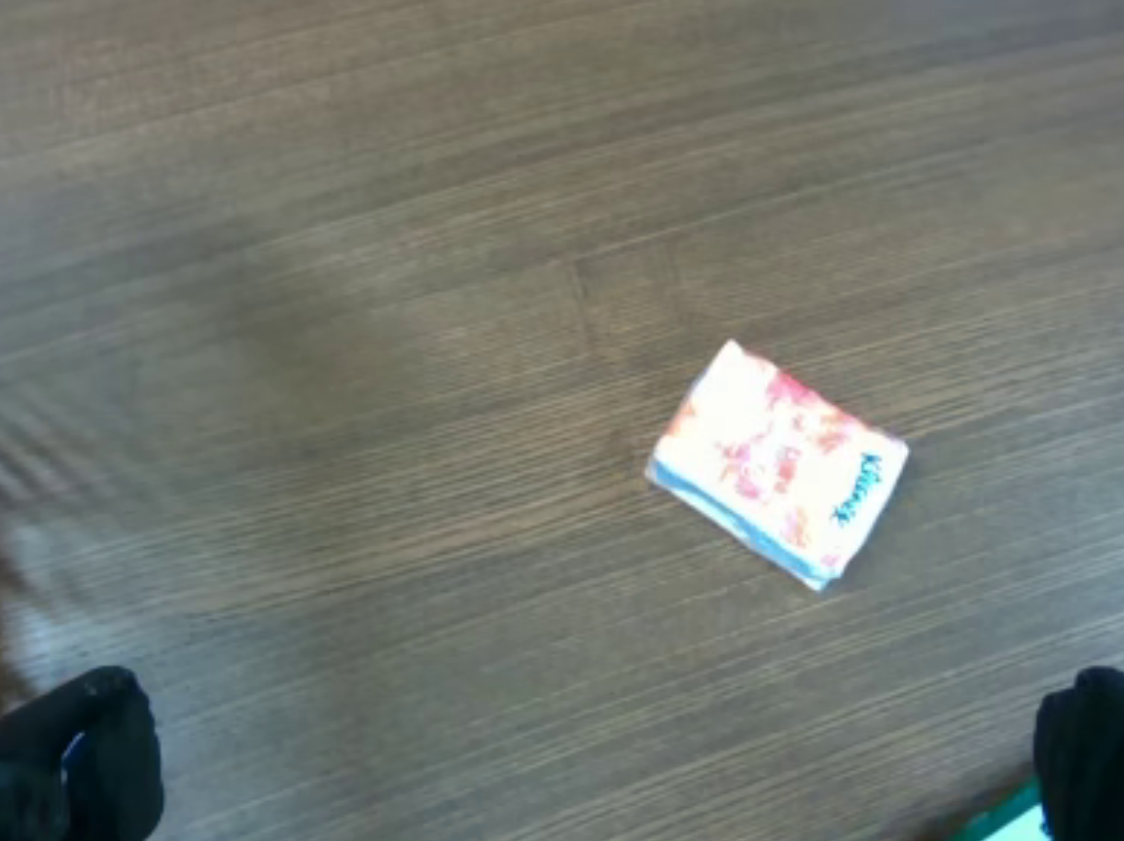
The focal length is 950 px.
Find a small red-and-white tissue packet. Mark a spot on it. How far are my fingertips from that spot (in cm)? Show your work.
Where the fingertips would meet: at (603, 717), depth ≈ 9.5 cm
Small red-and-white tissue packet: at (769, 457), depth ≈ 31.6 cm
Ahead = object depth − fingertip depth = 31.6 − 9.5 = 22.1 cm
Right of the fingertips ≈ 5.3 cm
Down from the fingertips ≈ -0.9 cm
Total distance = √(ahead² + right² + down²) = √(22.1² + 5.3² + (-0.9)²) = 22.7 cm
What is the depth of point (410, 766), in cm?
29.9
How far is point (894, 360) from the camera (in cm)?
36.0
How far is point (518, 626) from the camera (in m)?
0.316
